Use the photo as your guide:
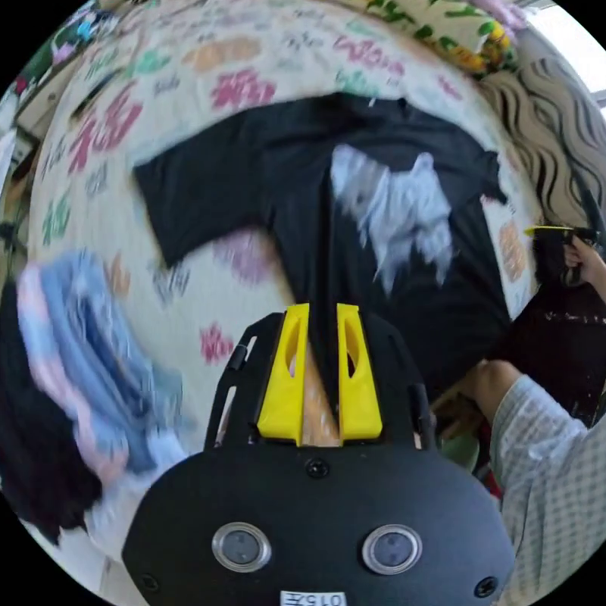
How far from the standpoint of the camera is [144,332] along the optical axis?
32.3 cm

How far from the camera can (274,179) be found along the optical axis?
1.113ft

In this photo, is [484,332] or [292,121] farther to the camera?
[484,332]

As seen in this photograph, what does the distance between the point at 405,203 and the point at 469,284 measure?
0.893ft

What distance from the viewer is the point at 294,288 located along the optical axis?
14.32 inches

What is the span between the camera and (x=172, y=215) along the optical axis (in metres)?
0.320

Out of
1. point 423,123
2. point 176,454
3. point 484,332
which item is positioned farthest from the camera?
point 484,332

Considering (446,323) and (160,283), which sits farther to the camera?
(446,323)

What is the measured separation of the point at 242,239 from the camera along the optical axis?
0.349 m

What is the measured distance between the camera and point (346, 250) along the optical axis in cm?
36.6

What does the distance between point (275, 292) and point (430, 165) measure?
0.483 metres

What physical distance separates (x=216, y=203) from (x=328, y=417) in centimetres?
45.3

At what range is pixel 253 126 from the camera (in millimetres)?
321

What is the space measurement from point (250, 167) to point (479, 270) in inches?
23.63

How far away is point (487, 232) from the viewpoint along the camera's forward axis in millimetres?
445

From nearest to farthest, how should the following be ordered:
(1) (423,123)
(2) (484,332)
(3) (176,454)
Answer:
(3) (176,454)
(1) (423,123)
(2) (484,332)

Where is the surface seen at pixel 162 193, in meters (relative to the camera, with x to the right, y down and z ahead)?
(-0.262, -0.197, 0.314)

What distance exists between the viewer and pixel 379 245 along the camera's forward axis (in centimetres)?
38.7

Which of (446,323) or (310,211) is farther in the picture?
(446,323)

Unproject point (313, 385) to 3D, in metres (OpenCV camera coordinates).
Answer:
(0.019, 0.156, 0.384)

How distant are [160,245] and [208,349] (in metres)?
0.200

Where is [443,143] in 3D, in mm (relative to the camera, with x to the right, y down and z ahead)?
(380, -450, 406)

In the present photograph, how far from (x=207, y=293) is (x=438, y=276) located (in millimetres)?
476
